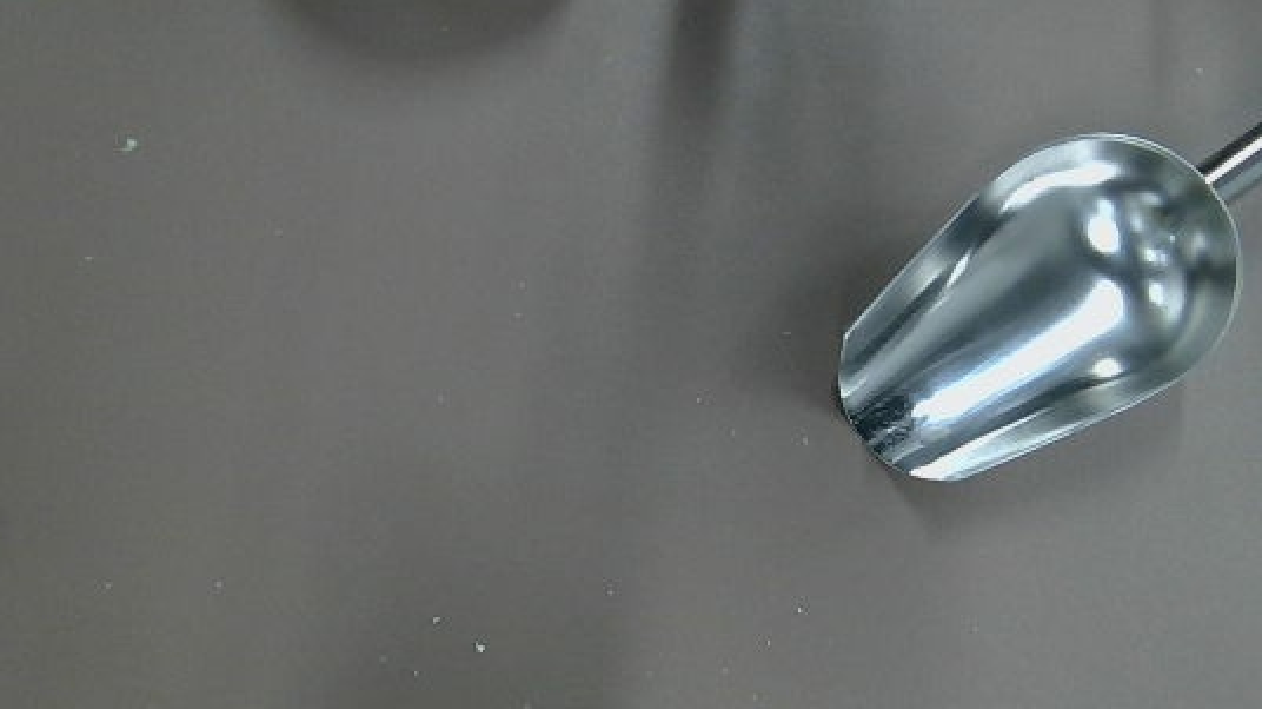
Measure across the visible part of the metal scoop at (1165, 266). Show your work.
Physical size ≈ 8.7 cm
Endpoints: (1066, 143), (1221, 336)
Size in pixels = √((1221 − 1066)² + (336 − 143)²) = 248 px
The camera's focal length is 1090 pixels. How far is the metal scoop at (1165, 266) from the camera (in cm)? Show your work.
Depth = focal length × physical size ÷ size in pixels = 1090 × 8.7 ÷ 248 = 38.2 cm
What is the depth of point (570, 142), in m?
0.44
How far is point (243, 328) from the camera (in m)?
0.42
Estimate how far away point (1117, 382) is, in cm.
39.2
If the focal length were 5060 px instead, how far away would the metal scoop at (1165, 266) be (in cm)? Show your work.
Depth = focal length × physical size ÷ size in pixels = 5060 × 8.7 ÷ 248 = 177.5 cm
